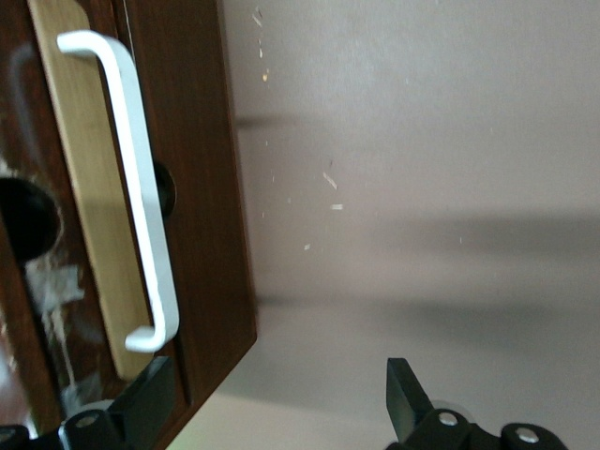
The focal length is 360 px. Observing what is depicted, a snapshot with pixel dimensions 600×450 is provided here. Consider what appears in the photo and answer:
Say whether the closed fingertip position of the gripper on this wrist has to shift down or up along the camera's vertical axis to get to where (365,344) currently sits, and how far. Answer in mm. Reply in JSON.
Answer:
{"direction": "down", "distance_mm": 45}

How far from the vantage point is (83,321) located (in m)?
0.18

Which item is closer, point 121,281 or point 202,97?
point 121,281

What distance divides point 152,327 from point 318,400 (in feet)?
0.74

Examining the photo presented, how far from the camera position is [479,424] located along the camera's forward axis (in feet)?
1.05

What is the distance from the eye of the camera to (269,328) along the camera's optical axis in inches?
14.50

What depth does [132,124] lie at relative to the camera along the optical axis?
0.17 meters

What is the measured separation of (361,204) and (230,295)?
0.455 ft

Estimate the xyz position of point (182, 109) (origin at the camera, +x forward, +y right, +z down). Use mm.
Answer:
(253, -84, -84)

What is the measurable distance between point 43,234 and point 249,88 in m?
0.20

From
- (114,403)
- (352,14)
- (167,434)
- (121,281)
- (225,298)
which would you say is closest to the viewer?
(114,403)

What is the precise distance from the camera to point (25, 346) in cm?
15.9

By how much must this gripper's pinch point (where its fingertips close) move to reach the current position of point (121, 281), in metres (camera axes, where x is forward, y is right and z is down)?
(0.035, -0.090, -0.033)

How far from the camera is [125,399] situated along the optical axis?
4.60 inches

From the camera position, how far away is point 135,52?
0.21m

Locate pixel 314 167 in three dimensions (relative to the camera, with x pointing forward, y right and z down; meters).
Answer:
(0.309, 0.010, -0.053)

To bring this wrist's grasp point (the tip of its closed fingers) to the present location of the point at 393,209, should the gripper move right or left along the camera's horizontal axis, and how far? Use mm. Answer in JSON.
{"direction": "right", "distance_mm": 84}

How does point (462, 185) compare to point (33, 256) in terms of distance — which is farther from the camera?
point (462, 185)

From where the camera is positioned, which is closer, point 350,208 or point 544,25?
point 544,25

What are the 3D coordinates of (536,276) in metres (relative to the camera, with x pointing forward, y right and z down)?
(0.274, 0.178, 0.036)

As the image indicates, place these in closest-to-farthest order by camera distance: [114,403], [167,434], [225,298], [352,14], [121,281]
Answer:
1. [114,403]
2. [121,281]
3. [167,434]
4. [352,14]
5. [225,298]

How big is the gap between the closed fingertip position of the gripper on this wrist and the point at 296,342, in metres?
0.20

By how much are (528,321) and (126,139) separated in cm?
30.8

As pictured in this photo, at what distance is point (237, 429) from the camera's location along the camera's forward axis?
422 millimetres

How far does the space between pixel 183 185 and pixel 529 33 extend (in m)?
0.26

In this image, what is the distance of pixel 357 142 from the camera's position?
292mm

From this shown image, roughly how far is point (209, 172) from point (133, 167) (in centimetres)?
11.4
